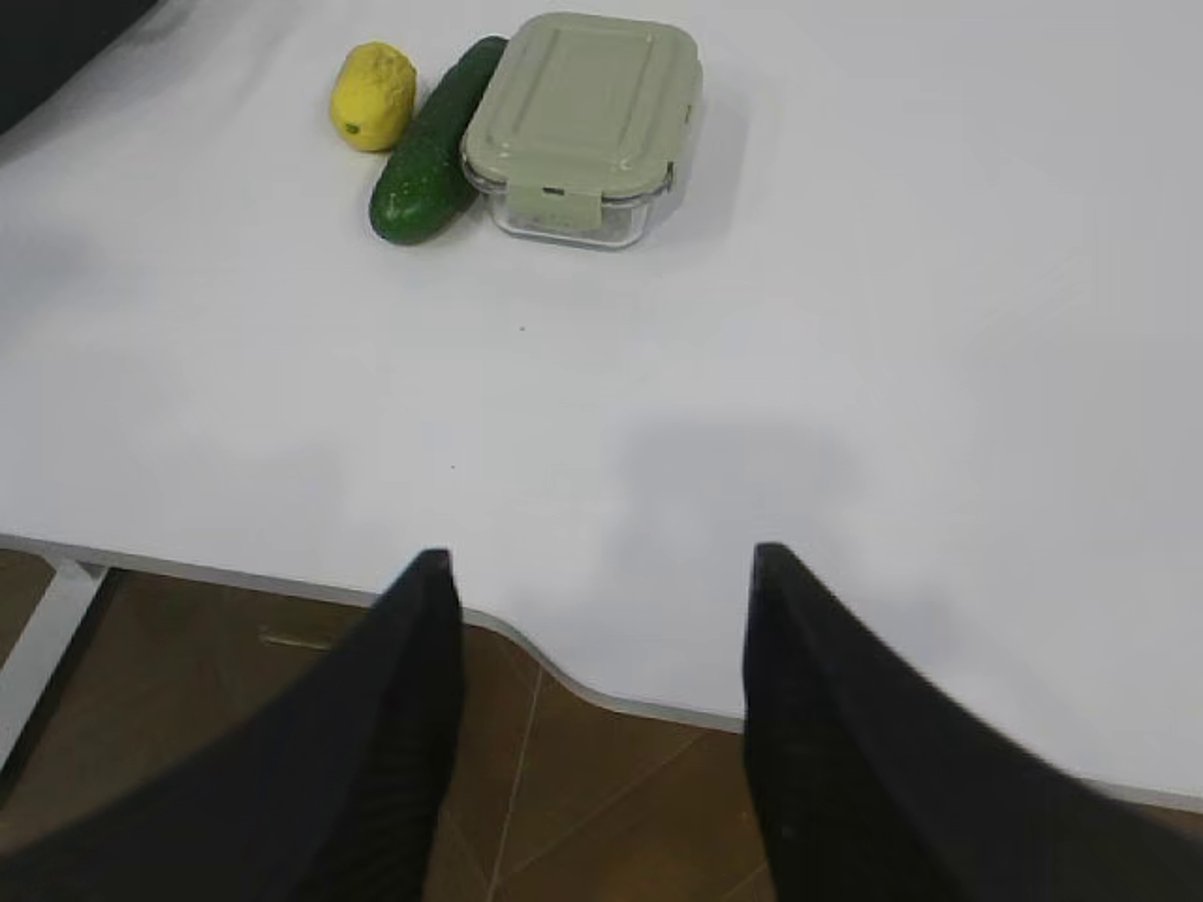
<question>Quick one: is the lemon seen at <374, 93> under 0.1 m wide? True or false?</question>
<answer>true</answer>
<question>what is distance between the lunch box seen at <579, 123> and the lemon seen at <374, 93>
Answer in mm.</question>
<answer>about 126 mm</answer>
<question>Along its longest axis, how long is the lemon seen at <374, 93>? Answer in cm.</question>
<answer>about 6.0 cm</answer>
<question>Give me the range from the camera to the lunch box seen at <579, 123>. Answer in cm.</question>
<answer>about 45.0 cm</answer>
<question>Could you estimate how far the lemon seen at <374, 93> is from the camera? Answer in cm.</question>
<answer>about 49.9 cm</answer>
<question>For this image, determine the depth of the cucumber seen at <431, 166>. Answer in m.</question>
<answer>about 0.469 m</answer>
